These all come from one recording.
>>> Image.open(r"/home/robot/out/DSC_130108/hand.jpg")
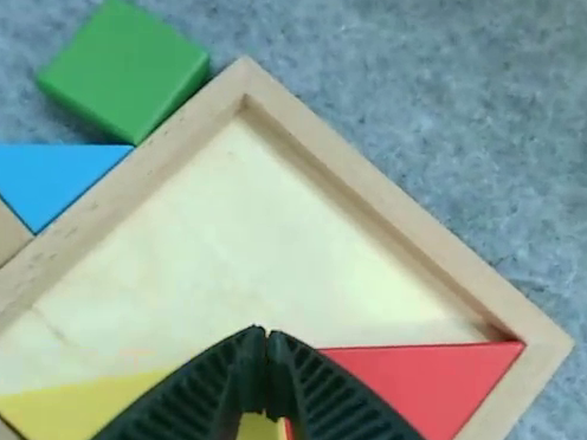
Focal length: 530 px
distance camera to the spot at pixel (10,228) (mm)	135
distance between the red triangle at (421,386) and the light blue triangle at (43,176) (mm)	110
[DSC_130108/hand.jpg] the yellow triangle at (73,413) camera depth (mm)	123
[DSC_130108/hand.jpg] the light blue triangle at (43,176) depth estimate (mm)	139
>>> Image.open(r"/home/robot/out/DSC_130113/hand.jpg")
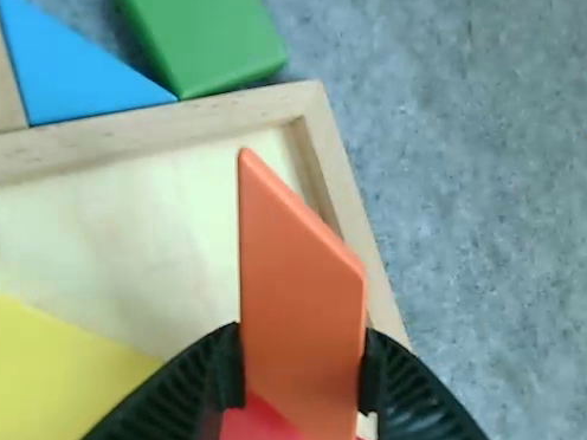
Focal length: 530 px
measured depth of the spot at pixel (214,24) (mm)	138
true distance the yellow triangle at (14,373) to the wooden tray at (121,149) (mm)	52
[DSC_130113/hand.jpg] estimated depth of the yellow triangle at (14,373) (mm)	105
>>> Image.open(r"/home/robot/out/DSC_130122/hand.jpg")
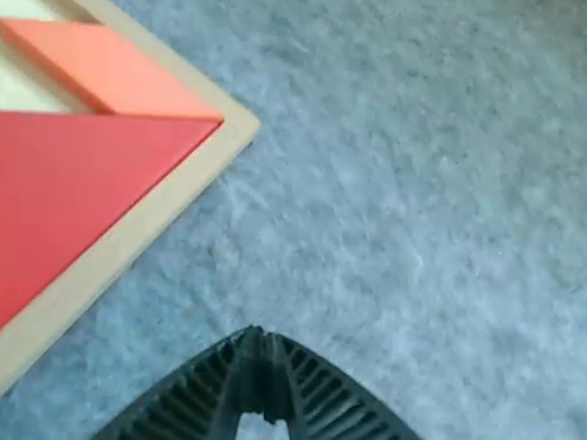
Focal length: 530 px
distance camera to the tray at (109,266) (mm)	145
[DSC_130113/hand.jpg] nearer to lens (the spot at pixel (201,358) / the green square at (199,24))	spot at pixel (201,358)
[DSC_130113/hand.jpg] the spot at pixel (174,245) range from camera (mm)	131
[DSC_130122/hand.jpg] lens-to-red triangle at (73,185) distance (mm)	150
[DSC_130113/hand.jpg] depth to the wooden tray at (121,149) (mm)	123
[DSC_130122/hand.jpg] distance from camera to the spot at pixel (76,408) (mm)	135
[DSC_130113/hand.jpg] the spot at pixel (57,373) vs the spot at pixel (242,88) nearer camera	spot at pixel (57,373)
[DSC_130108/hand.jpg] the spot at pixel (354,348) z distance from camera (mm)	134
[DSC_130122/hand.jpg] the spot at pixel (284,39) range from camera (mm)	217
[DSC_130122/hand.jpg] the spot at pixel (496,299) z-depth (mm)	197
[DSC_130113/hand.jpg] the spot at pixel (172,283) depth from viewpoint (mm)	129
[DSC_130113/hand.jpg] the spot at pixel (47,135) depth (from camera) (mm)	117
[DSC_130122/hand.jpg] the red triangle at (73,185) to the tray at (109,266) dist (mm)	26
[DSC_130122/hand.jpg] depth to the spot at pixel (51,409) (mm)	133
